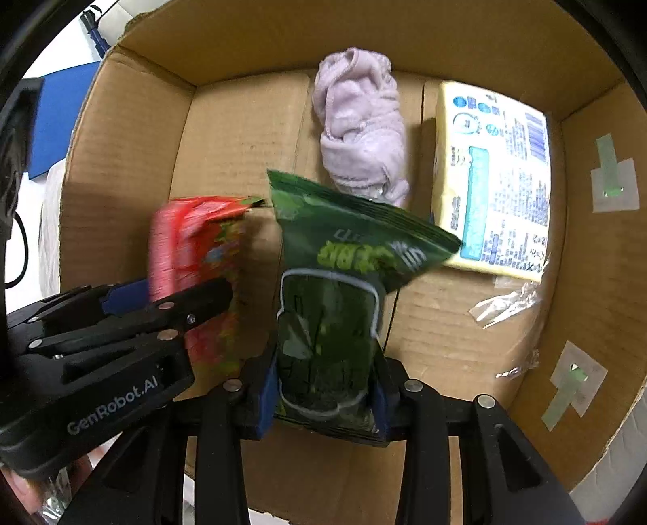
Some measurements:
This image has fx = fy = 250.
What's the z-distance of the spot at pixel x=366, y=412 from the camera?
Approximately 8.7 cm.

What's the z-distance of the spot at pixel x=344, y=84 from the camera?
Approximately 10.5 cm.

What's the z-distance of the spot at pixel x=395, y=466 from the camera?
Approximately 17.6 cm.

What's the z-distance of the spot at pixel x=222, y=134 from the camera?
Approximately 17.5 cm.

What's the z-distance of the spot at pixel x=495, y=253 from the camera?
Approximately 9.9 cm.

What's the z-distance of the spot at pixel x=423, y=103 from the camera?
Approximately 13.8 cm.

